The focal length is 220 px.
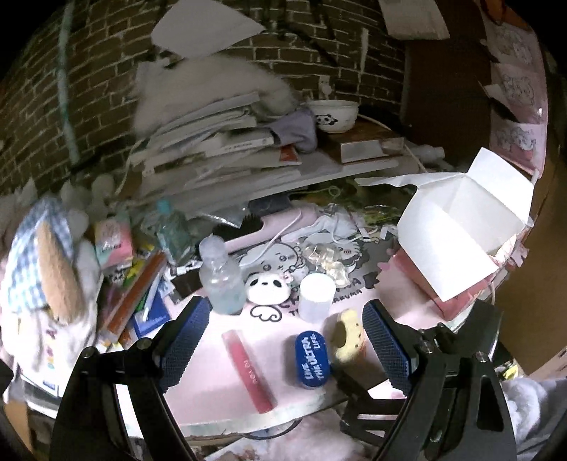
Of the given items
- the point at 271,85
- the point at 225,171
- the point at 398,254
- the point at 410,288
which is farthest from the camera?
the point at 271,85

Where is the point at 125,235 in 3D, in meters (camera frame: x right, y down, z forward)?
(-0.249, -0.010, 0.280)

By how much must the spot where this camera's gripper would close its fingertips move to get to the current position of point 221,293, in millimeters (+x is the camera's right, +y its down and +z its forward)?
(-68, 23, 100)

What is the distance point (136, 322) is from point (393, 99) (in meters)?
1.013

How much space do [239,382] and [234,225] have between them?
0.221 m

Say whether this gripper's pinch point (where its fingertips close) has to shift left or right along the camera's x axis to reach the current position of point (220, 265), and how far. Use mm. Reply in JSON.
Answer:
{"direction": "left", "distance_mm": 65}

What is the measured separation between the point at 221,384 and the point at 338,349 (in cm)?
13.3

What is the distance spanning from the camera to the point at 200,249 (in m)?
0.205

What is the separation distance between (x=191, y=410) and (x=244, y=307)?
152mm

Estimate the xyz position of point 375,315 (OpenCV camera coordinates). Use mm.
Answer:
(46, 37, 98)

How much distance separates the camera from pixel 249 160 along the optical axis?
0.363m

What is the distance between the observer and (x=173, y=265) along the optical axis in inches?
12.24

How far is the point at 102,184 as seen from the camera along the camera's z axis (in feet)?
1.130

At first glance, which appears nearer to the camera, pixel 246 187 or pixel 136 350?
pixel 136 350

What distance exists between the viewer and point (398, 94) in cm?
63.4

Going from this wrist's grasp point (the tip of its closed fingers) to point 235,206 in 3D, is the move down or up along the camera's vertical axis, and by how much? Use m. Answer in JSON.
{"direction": "up", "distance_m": 0.091}

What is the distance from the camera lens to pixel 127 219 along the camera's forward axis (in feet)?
0.965

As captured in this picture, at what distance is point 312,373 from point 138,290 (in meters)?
0.259

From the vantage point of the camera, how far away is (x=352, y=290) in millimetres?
292

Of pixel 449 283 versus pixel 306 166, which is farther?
pixel 306 166

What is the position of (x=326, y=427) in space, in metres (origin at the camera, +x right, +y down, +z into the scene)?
(0.077, 0.331, 0.279)

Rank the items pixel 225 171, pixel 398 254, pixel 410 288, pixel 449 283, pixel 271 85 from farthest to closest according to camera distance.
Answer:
pixel 271 85 > pixel 225 171 > pixel 398 254 > pixel 410 288 > pixel 449 283

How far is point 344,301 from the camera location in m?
0.278

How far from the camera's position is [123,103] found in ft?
1.342

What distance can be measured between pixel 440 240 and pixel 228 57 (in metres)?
0.565

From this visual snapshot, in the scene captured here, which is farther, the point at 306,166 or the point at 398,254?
the point at 306,166

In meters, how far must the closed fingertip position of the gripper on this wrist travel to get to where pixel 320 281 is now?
0.120
